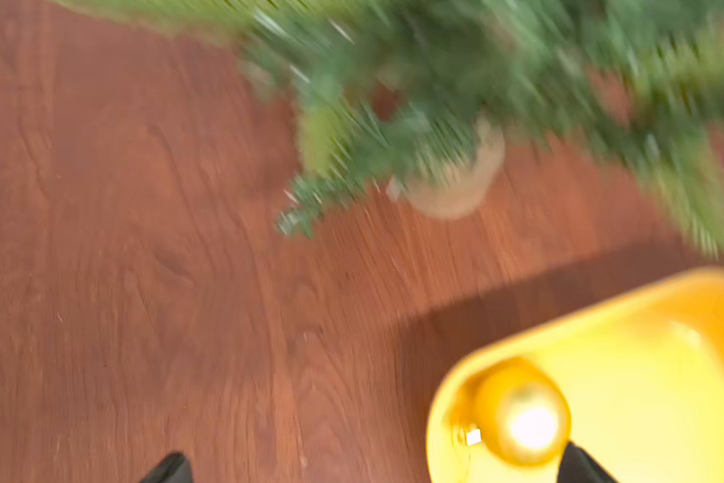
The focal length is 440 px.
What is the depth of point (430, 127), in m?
0.186
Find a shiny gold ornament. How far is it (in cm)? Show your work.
Pixel: (524, 418)
Edge pixels: (488, 448), (554, 383)
Size in pixels = √((554 - 488)² + (448 - 383)²) = 93 px
Actual size ≈ 5.2 cm
Distance = focal length × actual size / size in pixels = 440 × 5.2 / 93 = 24.6 cm
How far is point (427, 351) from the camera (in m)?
0.307
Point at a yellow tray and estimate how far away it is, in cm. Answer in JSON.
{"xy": [718, 415], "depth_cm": 30.0}
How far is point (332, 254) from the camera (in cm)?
33.0
